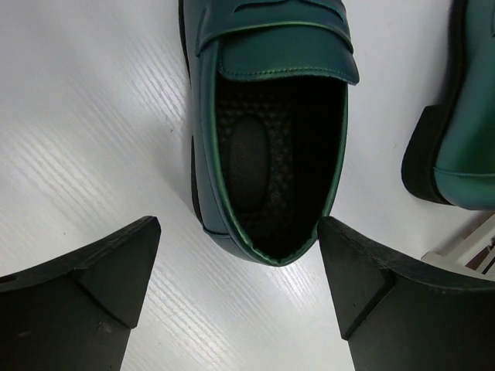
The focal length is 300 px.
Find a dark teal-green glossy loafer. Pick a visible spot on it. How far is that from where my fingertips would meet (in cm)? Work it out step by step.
Where the fingertips would meet: pixel (237, 222), depth ≈ 14.9 cm
Dark teal-green glossy loafer: pixel (272, 69), depth ≈ 15.9 cm
Forward = object depth - fingertip depth = 15.9 - 14.9 = 1.0 cm
Right of the fingertips ≈ 1.8 cm
Down from the fingertips ≈ -8.0 cm
Total distance = √(forward² + right² + down²) = √(1.0² + 1.8² + (-8.0)²) = 8.3 cm
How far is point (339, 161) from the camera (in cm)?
18.1
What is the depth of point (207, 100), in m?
0.164
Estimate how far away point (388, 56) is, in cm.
27.1
